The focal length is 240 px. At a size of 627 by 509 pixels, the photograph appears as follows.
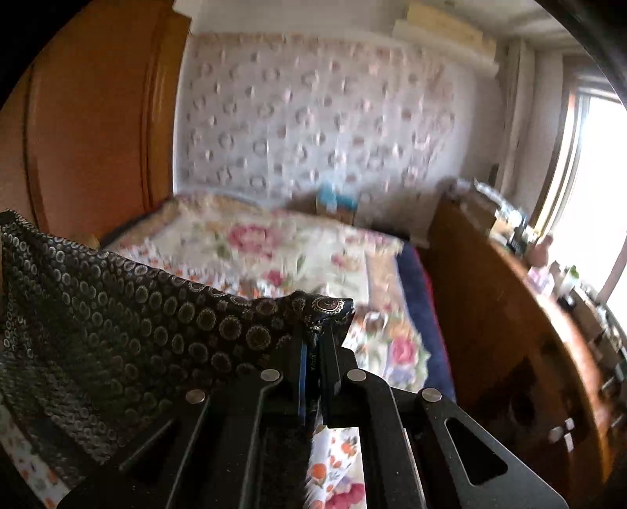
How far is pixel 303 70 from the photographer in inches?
54.51

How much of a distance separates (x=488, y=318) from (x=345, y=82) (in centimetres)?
181.7

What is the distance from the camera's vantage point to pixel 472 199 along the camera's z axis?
4.389 ft

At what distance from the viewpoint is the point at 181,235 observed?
98.1cm

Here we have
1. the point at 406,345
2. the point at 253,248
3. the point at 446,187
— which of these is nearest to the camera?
the point at 406,345

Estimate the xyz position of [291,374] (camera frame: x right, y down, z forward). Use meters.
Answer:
(-0.008, 0.038, 0.082)

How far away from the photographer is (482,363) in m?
0.974

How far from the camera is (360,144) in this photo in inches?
66.12

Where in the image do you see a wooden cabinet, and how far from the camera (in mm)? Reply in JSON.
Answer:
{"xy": [509, 333], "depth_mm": 853}

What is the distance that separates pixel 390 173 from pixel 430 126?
530 millimetres

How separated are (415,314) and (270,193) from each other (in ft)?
5.102

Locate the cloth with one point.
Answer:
(117, 313)

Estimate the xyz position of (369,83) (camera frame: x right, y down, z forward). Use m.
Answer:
(0.420, -1.360, 1.392)

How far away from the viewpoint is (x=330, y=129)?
5.394ft

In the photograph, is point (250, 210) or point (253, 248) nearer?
point (253, 248)

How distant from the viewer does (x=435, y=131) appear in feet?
4.928

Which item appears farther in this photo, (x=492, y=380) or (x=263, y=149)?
(x=263, y=149)

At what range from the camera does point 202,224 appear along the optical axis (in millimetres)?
1103

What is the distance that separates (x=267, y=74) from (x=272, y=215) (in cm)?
120.9
